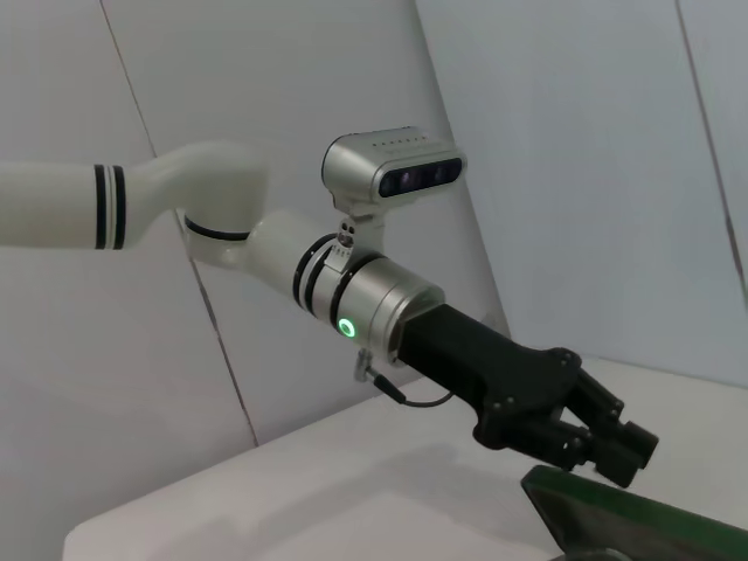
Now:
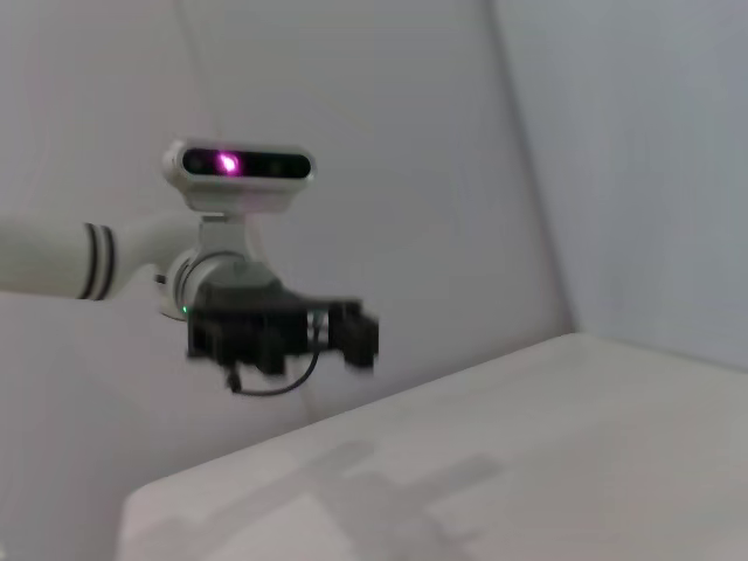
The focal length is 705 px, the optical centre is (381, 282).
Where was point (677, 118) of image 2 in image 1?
[575, 141]
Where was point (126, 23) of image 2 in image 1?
[41, 63]
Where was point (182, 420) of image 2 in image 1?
[114, 457]
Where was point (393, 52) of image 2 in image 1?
[310, 84]
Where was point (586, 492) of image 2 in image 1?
[510, 494]
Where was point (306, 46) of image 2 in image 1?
[224, 80]
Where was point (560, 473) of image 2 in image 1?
[487, 479]
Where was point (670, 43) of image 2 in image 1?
[564, 73]
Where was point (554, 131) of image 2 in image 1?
[467, 155]
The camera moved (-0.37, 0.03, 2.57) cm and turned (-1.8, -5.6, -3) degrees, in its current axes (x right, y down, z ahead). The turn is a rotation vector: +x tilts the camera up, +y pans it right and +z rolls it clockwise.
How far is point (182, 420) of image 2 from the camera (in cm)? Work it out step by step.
Match in image 1: (114, 457)
Lens distortion: small
Corrected for the turn = (114, 457) rotated by (1.8, 5.6, 3) degrees = (184, 417)
Disparity in y = 417 − 420 = -3 px, too small to triangulate
Estimated depth ≈ 83.5 cm
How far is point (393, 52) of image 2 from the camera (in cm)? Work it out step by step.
Match in image 1: (310, 84)
Lens distortion: small
Corrected for the turn = (310, 84) rotated by (1.8, 5.6, 3) degrees = (390, 59)
Disparity in y = 59 − 52 = 7 px, too small to triangulate
Estimated depth ≈ 87.9 cm
